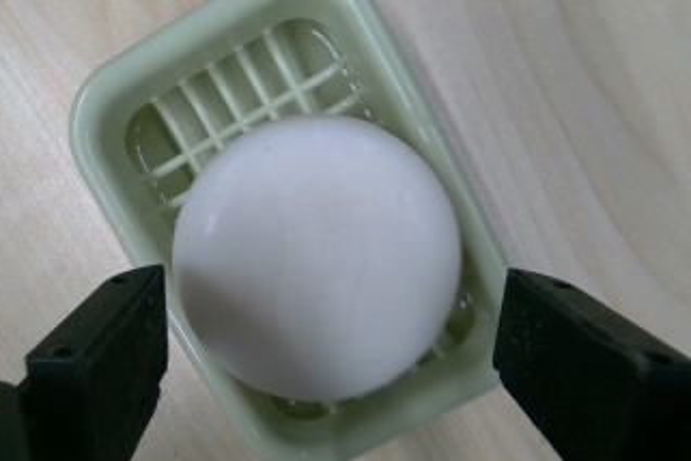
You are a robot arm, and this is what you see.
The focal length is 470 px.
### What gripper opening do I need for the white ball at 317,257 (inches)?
2.4 inches

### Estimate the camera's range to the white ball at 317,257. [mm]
100 millimetres

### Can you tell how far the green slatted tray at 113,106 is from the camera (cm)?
11.6 centimetres

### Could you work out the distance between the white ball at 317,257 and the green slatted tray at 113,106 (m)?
0.064 metres

